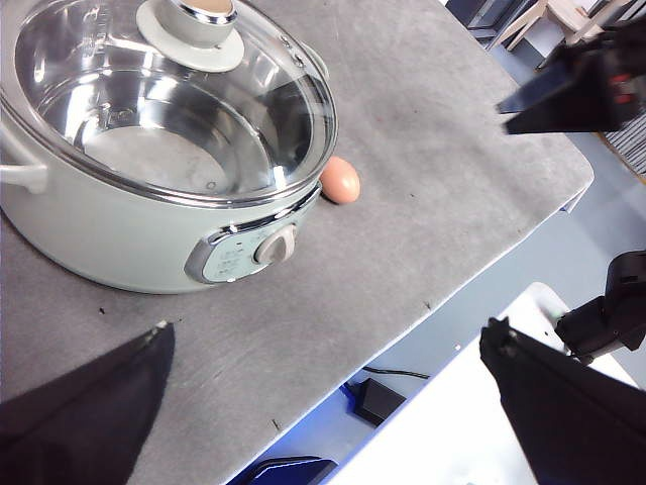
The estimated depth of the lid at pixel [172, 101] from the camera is 43.8 centimeters.
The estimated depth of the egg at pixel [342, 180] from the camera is 51.6 centimeters.
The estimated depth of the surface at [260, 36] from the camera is 39.8 centimeters.
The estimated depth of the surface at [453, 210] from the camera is 62.5 centimeters.
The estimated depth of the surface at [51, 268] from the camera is 35.6 centimeters.
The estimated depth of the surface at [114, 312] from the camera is 35.6 centimeters.
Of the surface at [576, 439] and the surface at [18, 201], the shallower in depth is the surface at [576, 439].
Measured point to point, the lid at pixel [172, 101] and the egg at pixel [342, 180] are 19.3 centimeters apart.
